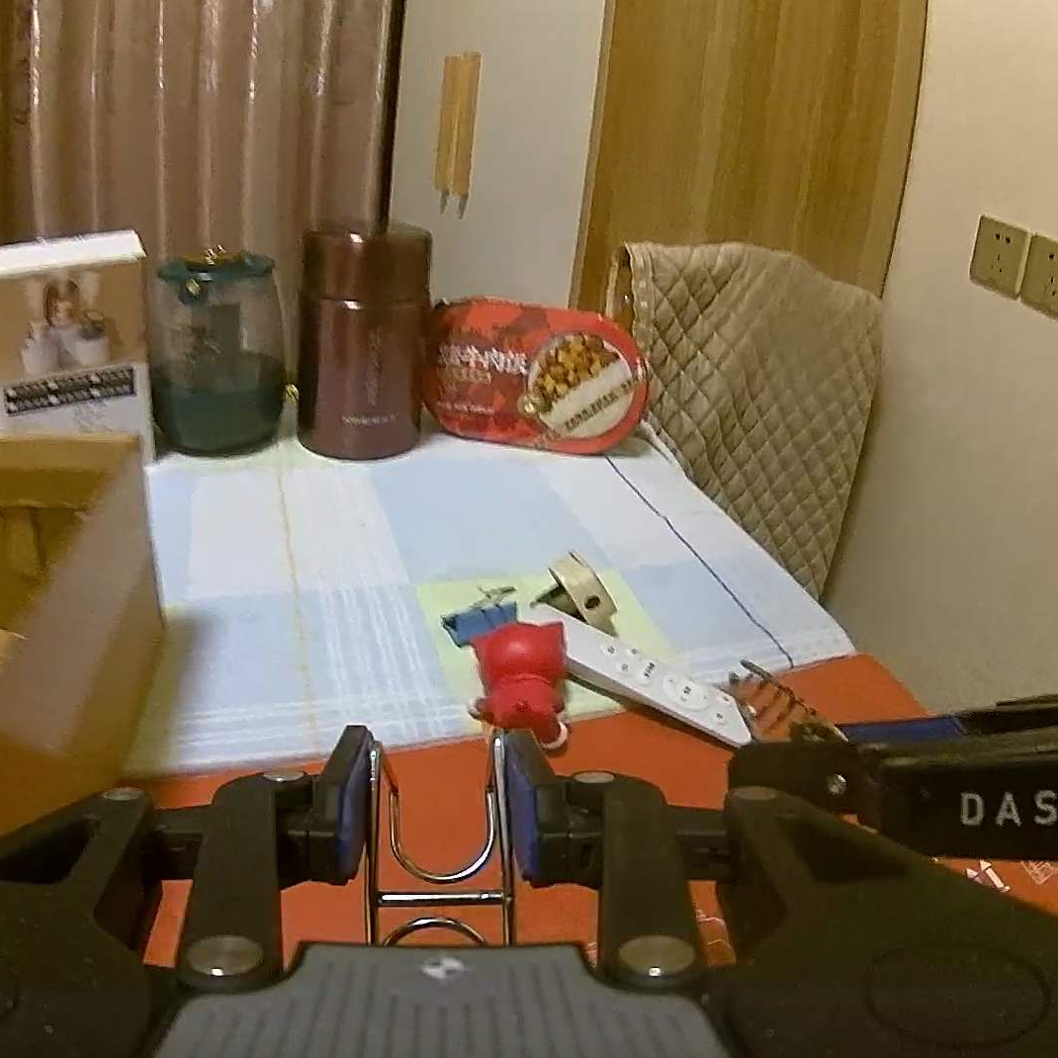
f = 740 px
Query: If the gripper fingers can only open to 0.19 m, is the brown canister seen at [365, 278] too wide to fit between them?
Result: No.
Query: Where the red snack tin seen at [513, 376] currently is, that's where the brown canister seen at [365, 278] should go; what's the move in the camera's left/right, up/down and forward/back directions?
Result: Right 0.125 m / down 0.056 m / forward 0.098 m.
